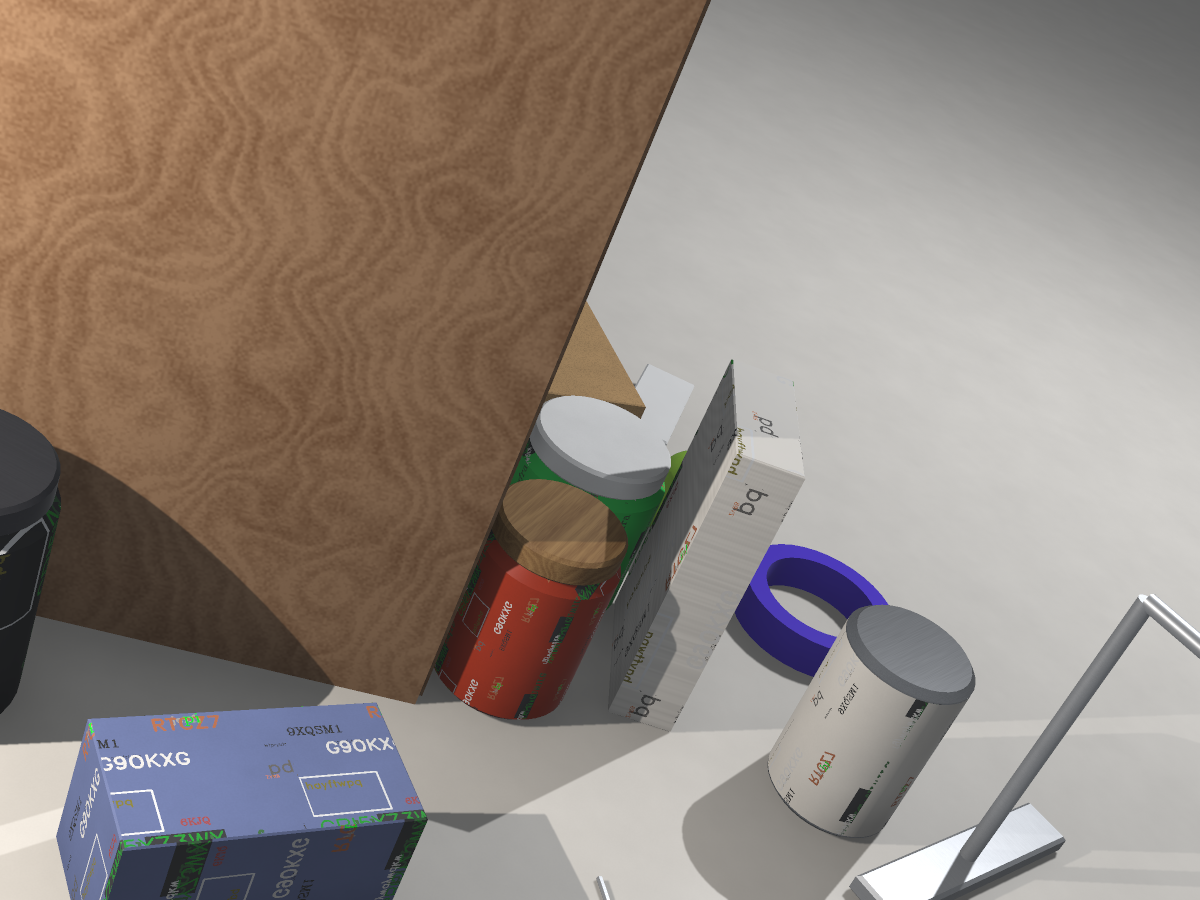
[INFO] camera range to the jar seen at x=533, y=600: 0.780 m
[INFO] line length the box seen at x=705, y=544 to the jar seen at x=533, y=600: 0.094 m
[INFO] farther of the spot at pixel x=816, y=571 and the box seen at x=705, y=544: the spot at pixel x=816, y=571
